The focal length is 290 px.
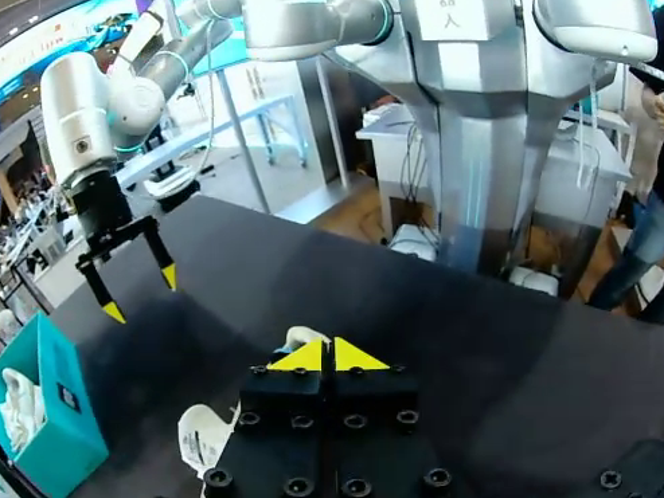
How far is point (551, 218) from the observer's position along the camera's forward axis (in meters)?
0.901

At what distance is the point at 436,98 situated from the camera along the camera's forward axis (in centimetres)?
55.4

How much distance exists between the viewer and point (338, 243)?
59.6 cm

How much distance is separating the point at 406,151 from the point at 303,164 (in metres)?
1.908

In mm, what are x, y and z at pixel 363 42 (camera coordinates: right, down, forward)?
(62, -394, 437)

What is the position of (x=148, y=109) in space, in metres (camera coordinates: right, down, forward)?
(-0.295, -0.219, 0.345)

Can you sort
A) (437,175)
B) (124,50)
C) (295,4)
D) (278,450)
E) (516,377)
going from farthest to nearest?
(124,50) → (437,175) → (516,377) → (295,4) → (278,450)

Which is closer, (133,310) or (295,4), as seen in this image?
(295,4)

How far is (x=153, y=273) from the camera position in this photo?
651 millimetres

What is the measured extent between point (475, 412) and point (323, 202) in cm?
191.0

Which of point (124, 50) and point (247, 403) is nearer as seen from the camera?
point (247, 403)

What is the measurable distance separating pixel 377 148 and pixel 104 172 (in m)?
1.154

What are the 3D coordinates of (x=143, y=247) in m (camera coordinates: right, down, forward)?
(-0.606, 0.005, 0.770)

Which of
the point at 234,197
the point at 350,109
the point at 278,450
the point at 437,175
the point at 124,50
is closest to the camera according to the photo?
the point at 278,450

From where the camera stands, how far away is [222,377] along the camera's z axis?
1.294 feet

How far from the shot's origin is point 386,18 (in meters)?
0.402

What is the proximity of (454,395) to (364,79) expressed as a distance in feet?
6.968

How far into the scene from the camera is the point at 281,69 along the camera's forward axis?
2729mm

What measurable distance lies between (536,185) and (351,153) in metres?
1.744

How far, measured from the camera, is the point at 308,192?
2.348 m

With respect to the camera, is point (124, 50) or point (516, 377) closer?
point (516, 377)

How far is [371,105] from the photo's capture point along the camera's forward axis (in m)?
2.009

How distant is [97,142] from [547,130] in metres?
0.820
